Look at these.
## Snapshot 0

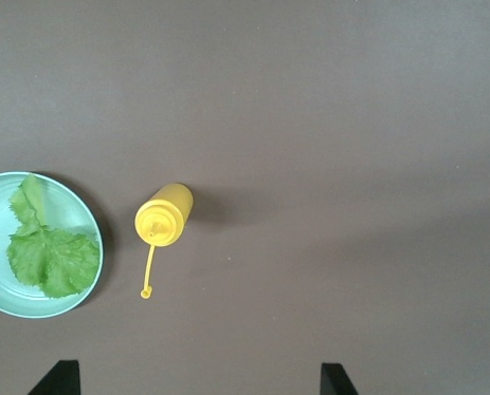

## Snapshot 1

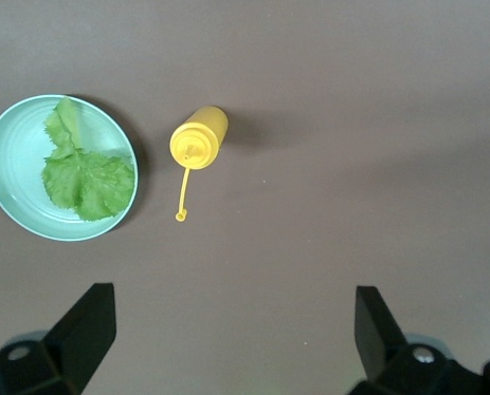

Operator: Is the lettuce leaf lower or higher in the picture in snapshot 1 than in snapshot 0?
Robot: Higher.
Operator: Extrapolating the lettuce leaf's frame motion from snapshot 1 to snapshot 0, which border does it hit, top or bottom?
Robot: Bottom.
